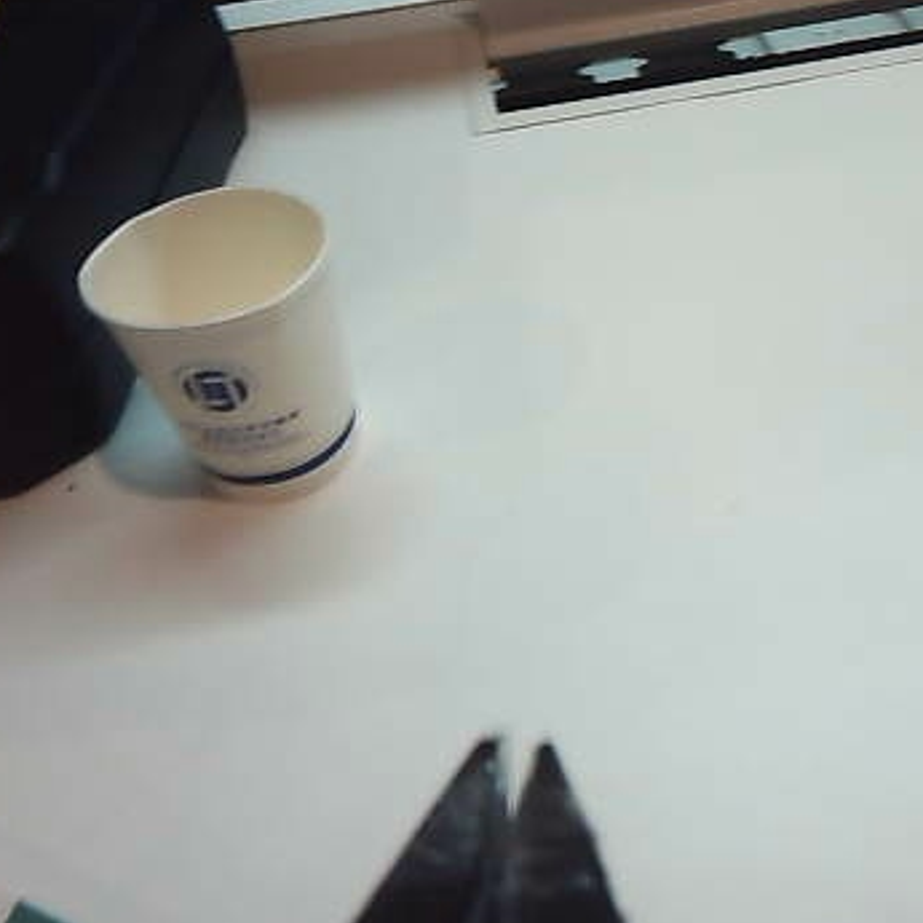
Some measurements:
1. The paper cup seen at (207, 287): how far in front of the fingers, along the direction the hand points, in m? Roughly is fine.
0.29
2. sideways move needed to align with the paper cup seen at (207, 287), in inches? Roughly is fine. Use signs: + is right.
-5
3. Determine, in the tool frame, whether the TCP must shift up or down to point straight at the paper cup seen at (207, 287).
down
